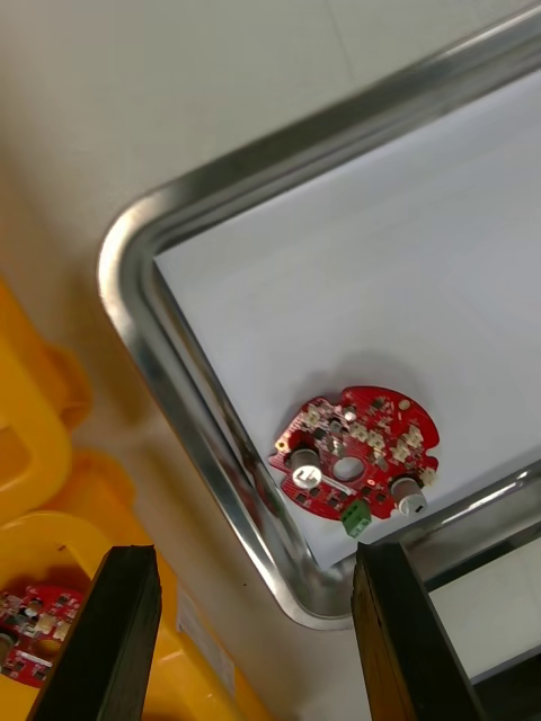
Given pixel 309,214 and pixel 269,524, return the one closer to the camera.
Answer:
pixel 309,214
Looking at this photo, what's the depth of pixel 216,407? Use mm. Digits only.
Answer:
234
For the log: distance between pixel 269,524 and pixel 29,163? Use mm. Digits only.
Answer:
221
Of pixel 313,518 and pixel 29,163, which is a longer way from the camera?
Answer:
pixel 313,518
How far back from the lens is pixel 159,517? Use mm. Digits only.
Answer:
254
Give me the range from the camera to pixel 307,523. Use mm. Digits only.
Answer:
265
